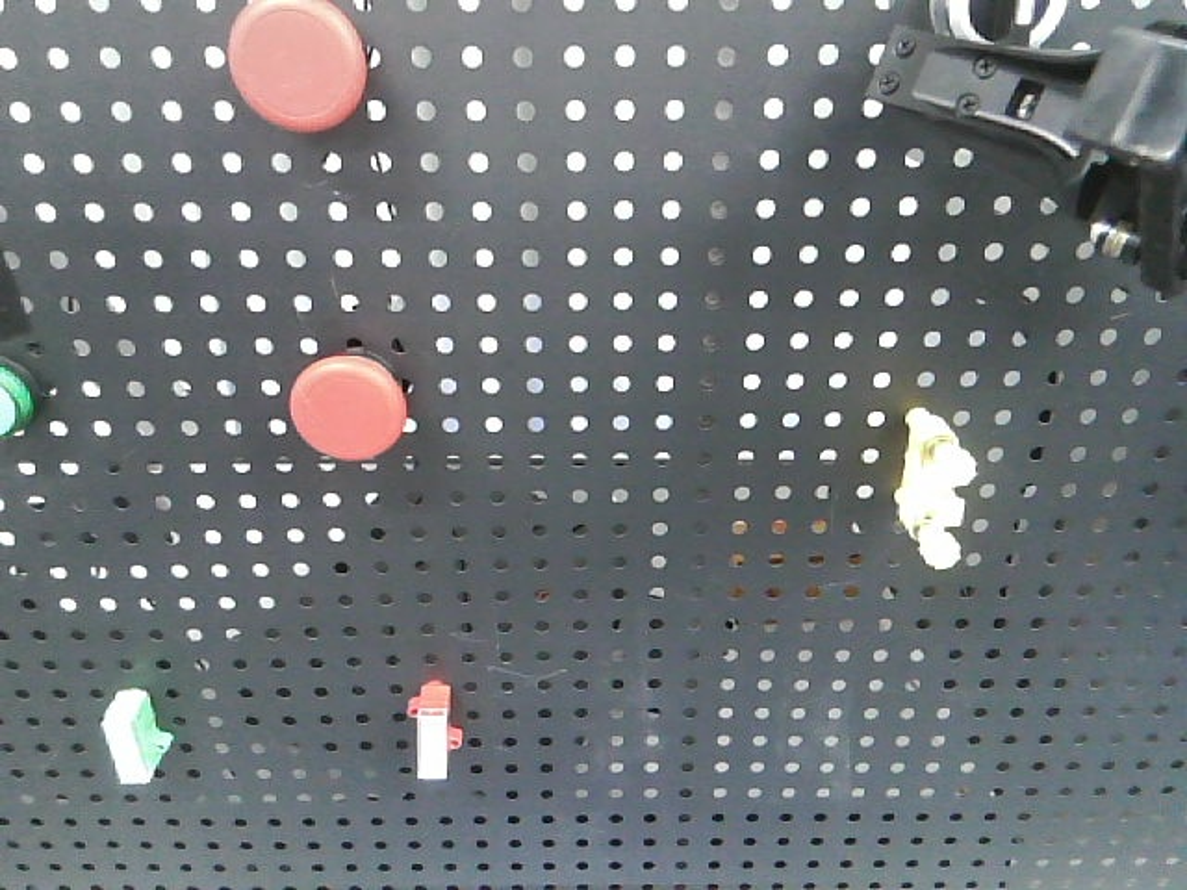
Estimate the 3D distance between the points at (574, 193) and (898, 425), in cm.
14.8
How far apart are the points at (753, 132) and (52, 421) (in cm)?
27.0
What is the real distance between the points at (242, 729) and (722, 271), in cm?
28.7
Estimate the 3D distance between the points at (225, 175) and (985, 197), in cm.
25.2
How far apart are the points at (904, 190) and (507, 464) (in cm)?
17.0
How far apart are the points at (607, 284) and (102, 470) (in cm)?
20.3
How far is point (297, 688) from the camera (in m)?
0.392
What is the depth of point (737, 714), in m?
0.404
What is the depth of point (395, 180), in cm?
29.9
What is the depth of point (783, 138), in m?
0.298
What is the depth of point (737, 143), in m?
0.298
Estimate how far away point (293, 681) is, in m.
0.390
